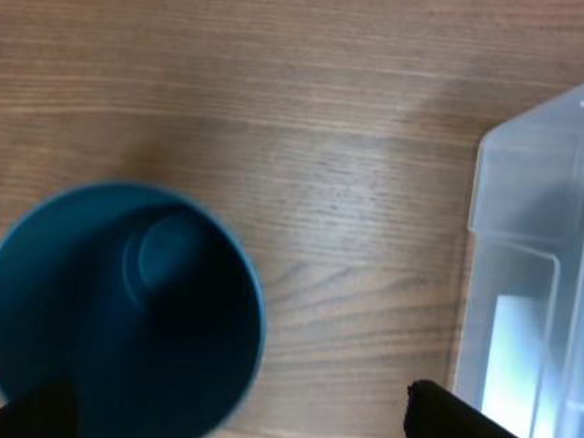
The camera sees the container seen at (x=565, y=189) at a depth of 287 mm.
Depth-wise, along the approach, the dark blue cup seen at (x=122, y=304) lies in front of the fingers by 154 mm.
In the left-right direction, the container seen at (x=565, y=189) is displaced from the claw by 208 mm right.
With respect to the fingers, the dark blue cup seen at (x=122, y=304) is located on the left.
